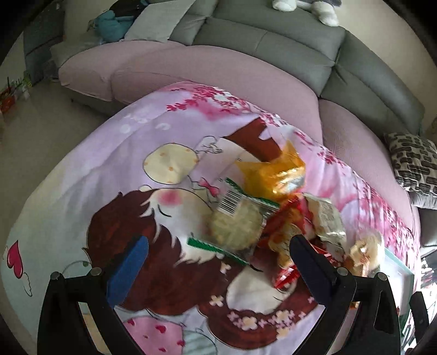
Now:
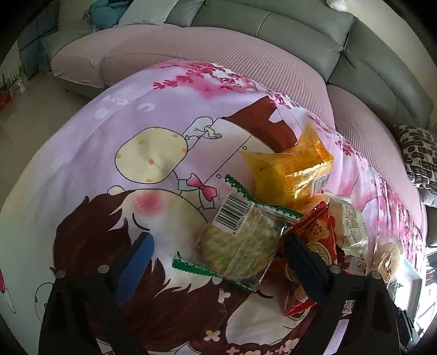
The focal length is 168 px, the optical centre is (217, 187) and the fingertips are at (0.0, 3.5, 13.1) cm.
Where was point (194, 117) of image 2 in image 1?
[201, 135]
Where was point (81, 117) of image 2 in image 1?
[106, 131]
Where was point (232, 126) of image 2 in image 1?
[230, 143]
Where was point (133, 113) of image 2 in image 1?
[153, 131]
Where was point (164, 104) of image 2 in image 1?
[177, 124]
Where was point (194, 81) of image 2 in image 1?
[199, 105]
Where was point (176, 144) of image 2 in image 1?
[189, 156]
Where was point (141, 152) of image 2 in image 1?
[163, 161]
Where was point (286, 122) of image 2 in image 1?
[274, 139]
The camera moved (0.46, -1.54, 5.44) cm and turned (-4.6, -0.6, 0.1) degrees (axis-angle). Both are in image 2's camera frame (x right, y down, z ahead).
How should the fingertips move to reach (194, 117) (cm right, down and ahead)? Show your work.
Match in image 1: (201, 135)
Lens distortion: small
Corrected for the turn = (201, 135) rotated by (4.6, 0.6, -0.1) degrees = (202, 120)
Shift in x = 202 - 194 = 8 px, too small to triangulate
Depth by eye ≈ 17.1 cm
Right of the camera ≈ -2.6 cm
Down from the camera ≈ -7.7 cm
From the fingertips = (right, down, depth) - fingertips = (-2.6, -7.7, 17.1) - (0.0, 3.5, 13.1) = (-2.6, -11.2, 4.0) cm
Would closing now pinch that exact spot? no
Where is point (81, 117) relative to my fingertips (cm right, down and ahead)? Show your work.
Match in image 1: (106, 131)
Lens distortion: too large to triangulate
Depth by eye ≈ 14.7 cm
Right of the camera ≈ -17.4 cm
Down from the camera ≈ -9.0 cm
From the fingertips = (right, down, depth) - fingertips = (-17.4, -9.0, 14.7) - (0.0, 3.5, 13.1) = (-17.4, -12.5, 1.6) cm
Would closing now pinch that exact spot? no
